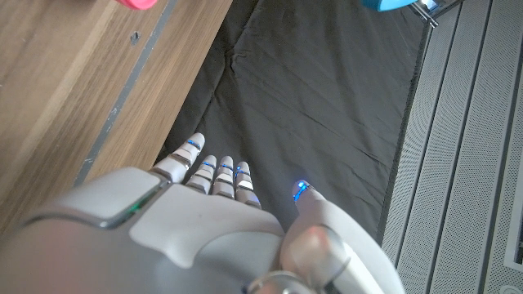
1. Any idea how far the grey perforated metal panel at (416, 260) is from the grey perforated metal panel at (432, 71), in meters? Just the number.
1.299
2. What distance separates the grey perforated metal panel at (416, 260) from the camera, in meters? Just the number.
1.148
